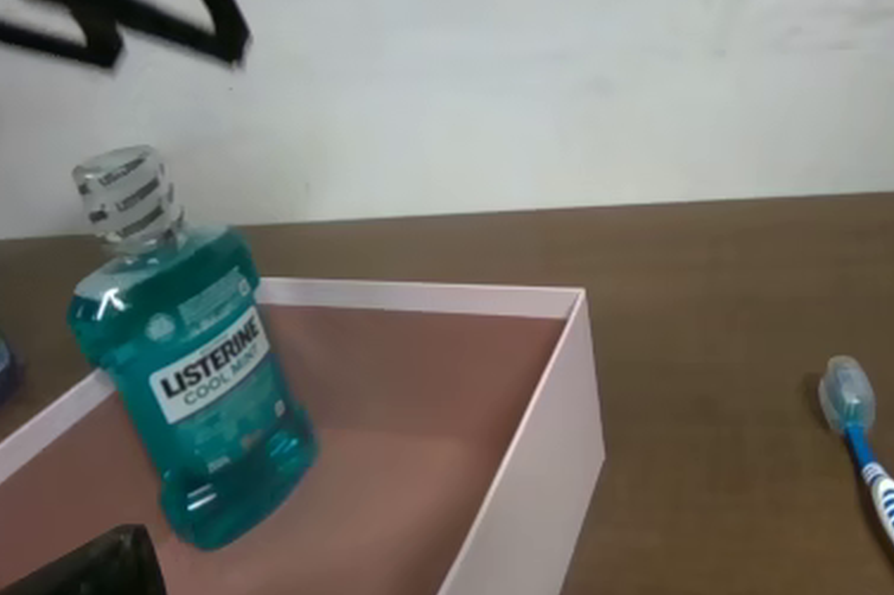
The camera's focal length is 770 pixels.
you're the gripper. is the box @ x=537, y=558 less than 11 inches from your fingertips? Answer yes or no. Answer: yes
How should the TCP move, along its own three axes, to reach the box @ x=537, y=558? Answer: 0.1 inches right / 5.1 inches down / 5.3 inches forward
